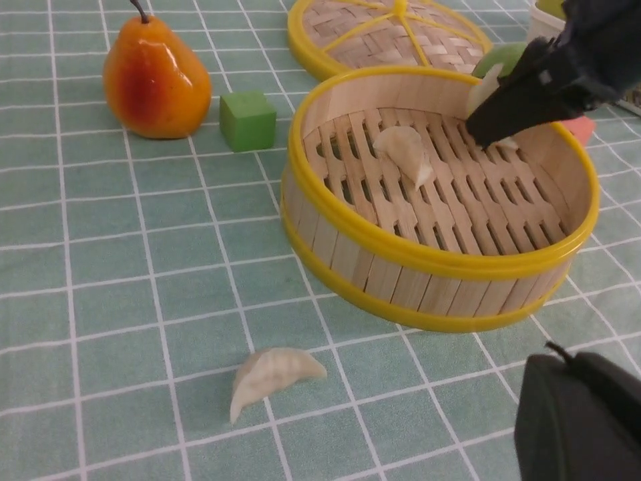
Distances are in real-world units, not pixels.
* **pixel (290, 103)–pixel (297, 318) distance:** 24 cm.
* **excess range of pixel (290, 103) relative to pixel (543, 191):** 9 cm.
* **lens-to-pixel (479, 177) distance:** 47 cm.
